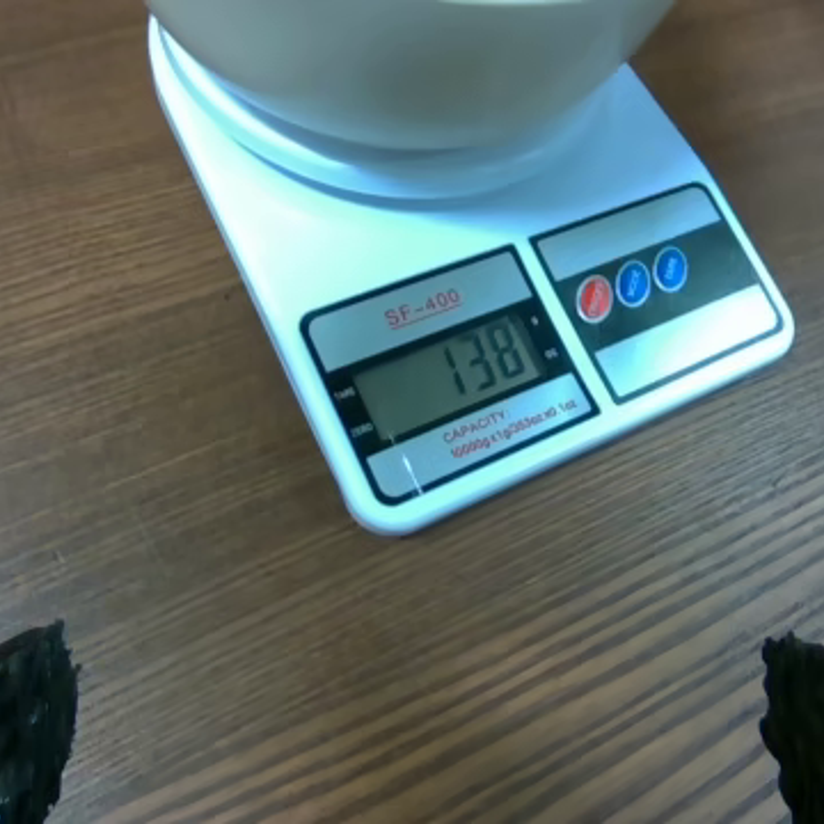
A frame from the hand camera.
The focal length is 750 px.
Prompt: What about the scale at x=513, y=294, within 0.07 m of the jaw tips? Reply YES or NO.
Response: NO

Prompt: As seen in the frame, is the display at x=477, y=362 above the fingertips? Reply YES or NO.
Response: YES.

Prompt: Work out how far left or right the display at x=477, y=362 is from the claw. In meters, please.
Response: For the display at x=477, y=362: 0.011 m to the right.

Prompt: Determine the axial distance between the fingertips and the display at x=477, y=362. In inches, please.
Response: Around 4.6 in forward.

